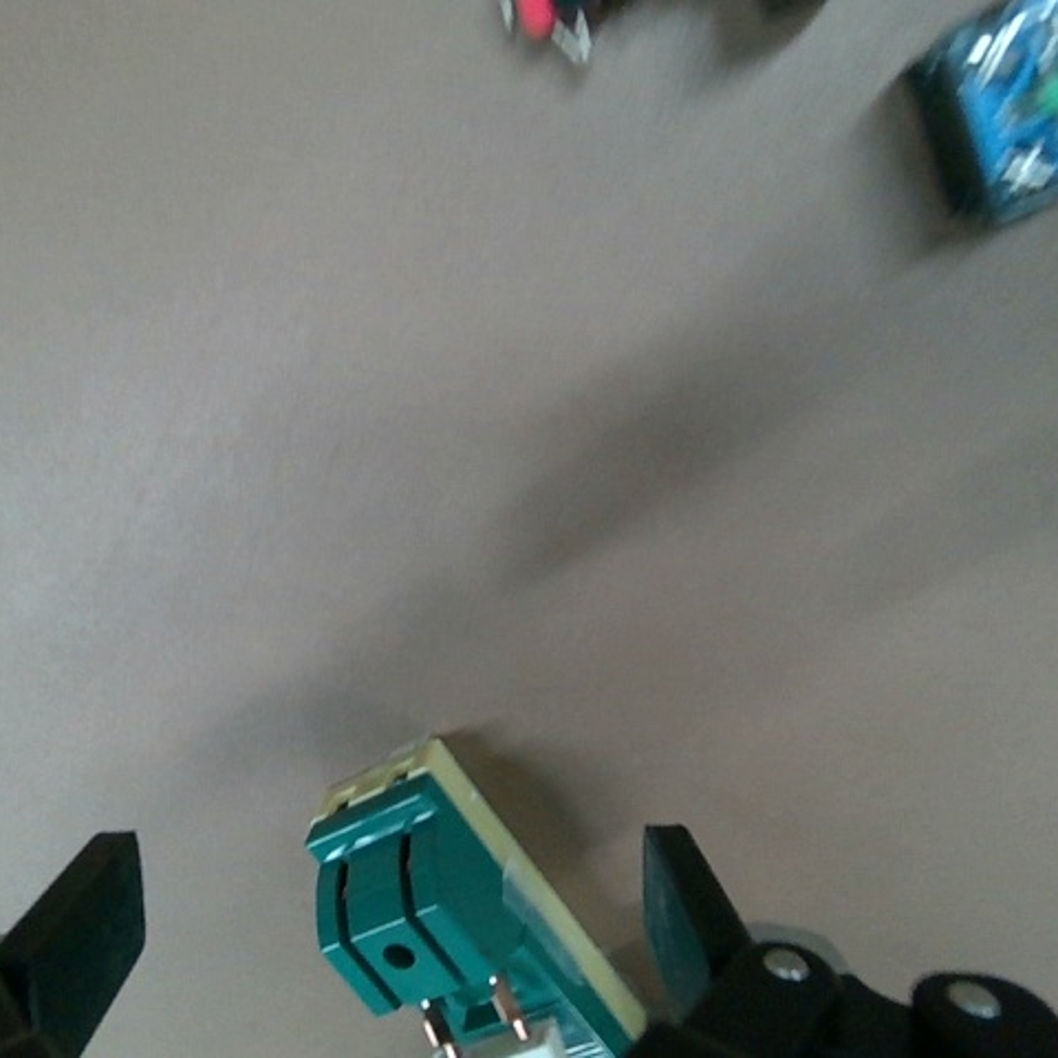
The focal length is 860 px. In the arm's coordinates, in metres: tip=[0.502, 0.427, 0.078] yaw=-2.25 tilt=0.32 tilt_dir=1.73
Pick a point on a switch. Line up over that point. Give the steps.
Switch: pixel (424, 907)
Spot straight below the gripper: (471, 649)
Gap right in the image ≈ -0.002 m
Gap up in the image ≈ -0.050 m
Image right, in the arm's axes = (cos(yaw), sin(yaw)) = (cos(-2.25), sin(-2.25)) = (-0.628, -0.778)
Image up, in the arm's axes = (-sin(yaw), cos(yaw)) = (0.778, -0.628)
Move = gap right × image right + gap up × image up = -0.002 × (-0.628, -0.778) + (-0.050) × (0.778, -0.628) = (-0.038, 0.033) m
Goal = tip + move = (0.502, 0.427) + (-0.038, 0.033) = (0.464, 0.460) m
Length of the move = √((-0.038)² + 0.033²) = 0.050 m
Lined up before moving (within 0.02 m)? 0.050 ≥ 0.02, so no
